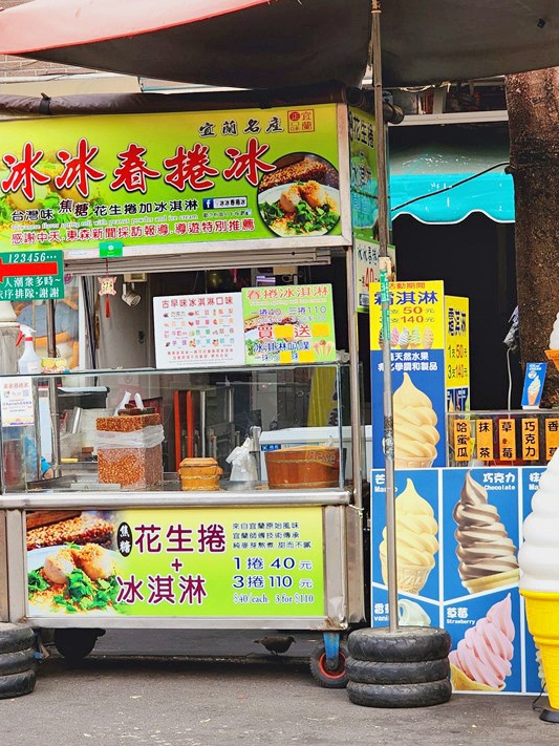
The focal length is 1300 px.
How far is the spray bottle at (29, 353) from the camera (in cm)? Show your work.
Endpoints: (28, 326), (28, 374)
Real span ~ 25.0 cm
Span in pixels = 374 - 326 = 48 px
Distance from the camera = focal length * real span / span in pixels = 1300 * 25.0 / 48 = 677.1 cm
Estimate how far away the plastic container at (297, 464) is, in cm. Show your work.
Endpoints: (265, 468), (339, 466)
Real span ~ 35.0 cm
Span in pixels = sqrt((339 - 265)**2 + (468 - 466)**2) = 74 px
Distance from the camera = focal length * real span / span in pixels = 1300 * 35.0 / 74 = 614.9 cm
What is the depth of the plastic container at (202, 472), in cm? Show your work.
Endpoints: (177, 473), (222, 473)
Real span ~ 21.6 cm
Span in pixels = 222 - 177 = 45 px
Distance from the camera = focal length * real span / span in pixels = 1300 * 21.6 / 45 = 624.0 cm
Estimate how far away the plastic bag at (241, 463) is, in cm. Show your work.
Endpoints: (248, 437), (252, 483)
Real span ~ 22.6 cm
Span in pixels = sqrt((252 - 248)**2 + (483 - 437)**2) = 46 px
Distance from the camera = focal length * real span / span in pixels = 1300 * 22.6 / 46 = 638.7 cm
